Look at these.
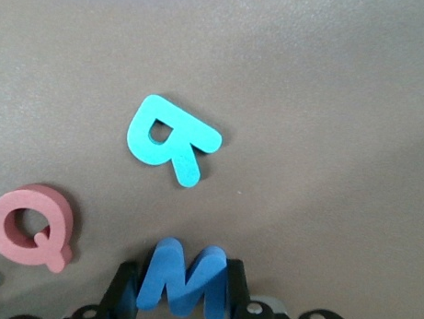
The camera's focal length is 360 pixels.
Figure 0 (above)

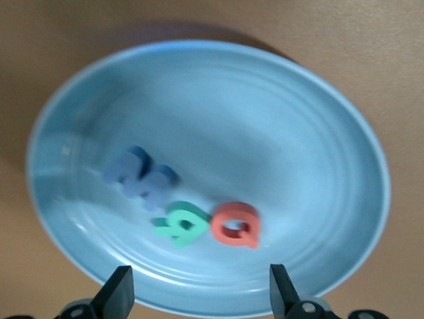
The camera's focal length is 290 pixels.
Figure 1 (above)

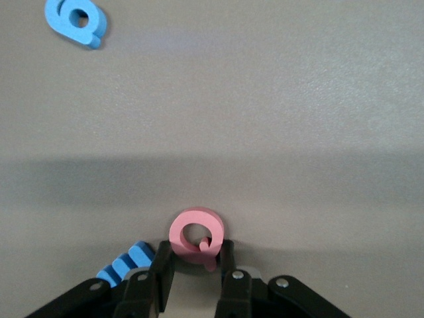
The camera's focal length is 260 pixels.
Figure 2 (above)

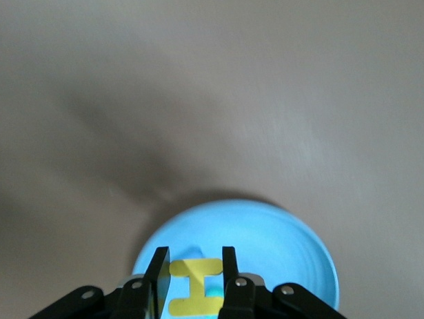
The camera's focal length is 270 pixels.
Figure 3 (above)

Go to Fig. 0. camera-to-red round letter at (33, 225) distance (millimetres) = 150
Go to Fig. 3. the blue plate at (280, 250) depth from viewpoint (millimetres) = 260
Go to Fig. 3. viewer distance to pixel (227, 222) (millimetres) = 254
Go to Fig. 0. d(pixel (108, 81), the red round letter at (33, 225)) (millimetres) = 70
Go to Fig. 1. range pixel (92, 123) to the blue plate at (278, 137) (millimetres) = 98
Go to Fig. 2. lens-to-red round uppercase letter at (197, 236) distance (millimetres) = 157
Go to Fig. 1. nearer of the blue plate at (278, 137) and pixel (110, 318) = pixel (110, 318)
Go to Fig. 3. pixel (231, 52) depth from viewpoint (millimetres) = 235
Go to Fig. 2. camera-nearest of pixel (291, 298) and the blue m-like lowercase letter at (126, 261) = pixel (291, 298)
